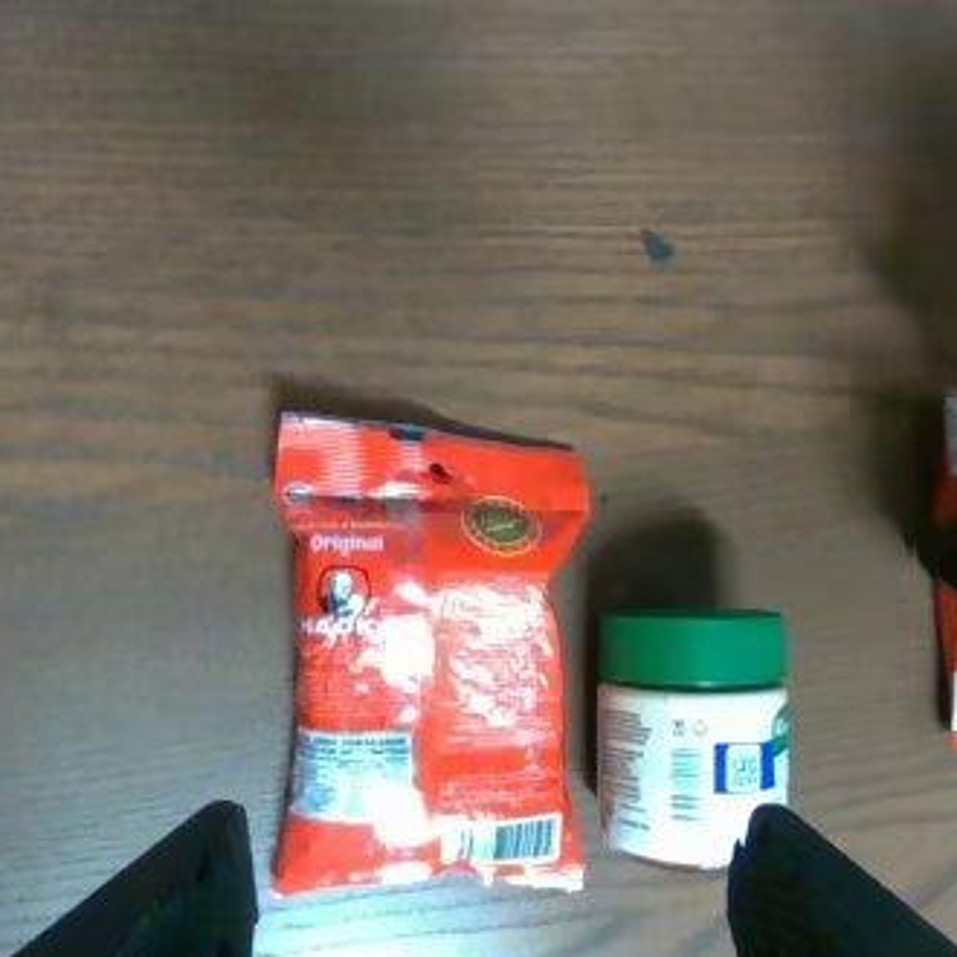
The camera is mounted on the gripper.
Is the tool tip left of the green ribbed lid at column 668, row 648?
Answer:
yes
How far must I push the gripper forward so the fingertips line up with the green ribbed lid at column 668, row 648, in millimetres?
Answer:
I'd say 196 mm.
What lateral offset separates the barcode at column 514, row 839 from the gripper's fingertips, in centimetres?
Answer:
1.0 cm to the right.
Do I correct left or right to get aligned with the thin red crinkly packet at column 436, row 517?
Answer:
I'm going with left.
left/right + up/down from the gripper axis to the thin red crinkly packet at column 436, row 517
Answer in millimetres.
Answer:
Shift 17 mm to the left and 71 mm down.
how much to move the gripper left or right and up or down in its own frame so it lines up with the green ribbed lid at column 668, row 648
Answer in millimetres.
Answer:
To center the green ribbed lid at column 668, row 648 on the tool axis, the gripper moves 62 mm to the right and 106 mm down.
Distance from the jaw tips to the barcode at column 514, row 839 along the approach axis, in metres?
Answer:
0.176 m forward.
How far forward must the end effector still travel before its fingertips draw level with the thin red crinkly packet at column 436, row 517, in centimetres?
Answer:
Around 22.5 cm to go.
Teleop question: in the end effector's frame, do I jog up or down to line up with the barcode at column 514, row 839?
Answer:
For pointing at the barcode at column 514, row 839, the required vertical shift in the end effector's frame is down.
